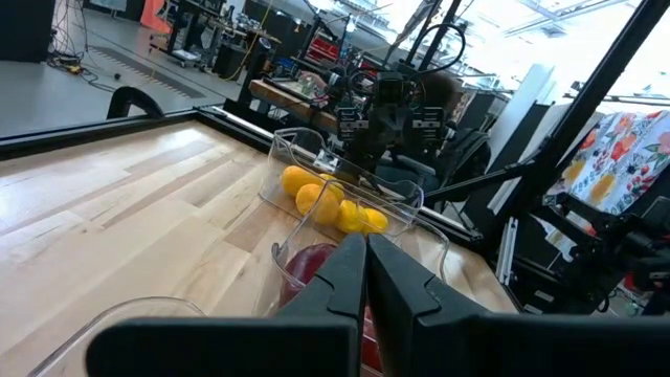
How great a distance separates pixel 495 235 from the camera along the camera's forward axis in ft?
2.524

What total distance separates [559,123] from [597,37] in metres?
4.303

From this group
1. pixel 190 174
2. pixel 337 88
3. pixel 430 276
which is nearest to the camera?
pixel 430 276

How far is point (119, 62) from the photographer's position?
3.980 meters

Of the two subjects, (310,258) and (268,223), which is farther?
(268,223)

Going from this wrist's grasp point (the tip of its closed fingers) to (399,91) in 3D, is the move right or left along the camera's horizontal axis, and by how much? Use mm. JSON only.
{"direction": "right", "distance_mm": 97}

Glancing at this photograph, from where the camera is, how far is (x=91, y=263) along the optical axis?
0.291m

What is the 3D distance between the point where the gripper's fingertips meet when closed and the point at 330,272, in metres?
0.035

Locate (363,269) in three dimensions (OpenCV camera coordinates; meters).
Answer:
(0.006, 0.018, 0.079)

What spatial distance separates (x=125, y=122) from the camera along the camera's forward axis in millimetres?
541

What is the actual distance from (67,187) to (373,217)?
1.330 feet

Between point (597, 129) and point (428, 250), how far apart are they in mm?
3344

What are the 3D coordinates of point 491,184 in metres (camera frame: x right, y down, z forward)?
(0.335, -0.014, 0.733)

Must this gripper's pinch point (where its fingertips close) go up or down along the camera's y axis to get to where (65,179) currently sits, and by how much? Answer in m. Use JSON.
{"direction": "up", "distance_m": 0.032}

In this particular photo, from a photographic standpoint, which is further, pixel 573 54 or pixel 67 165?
pixel 573 54

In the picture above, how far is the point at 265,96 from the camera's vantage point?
173.4 cm

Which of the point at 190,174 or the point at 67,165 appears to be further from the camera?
the point at 190,174

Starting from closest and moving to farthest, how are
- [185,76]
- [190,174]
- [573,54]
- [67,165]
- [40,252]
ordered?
[40,252], [67,165], [190,174], [573,54], [185,76]

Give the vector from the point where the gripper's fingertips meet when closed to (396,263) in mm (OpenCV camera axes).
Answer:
(4, -2, -28)

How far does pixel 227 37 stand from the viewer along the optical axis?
5.137 m

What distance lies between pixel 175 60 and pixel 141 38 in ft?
2.352

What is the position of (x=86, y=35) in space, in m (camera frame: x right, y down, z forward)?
(-3.137, -1.956, 4.196)

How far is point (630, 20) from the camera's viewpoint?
617mm

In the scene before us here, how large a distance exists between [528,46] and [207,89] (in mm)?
4402

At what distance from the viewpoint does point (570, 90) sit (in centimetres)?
393.5

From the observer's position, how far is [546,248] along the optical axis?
2868 millimetres

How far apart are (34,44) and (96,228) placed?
3.642 metres
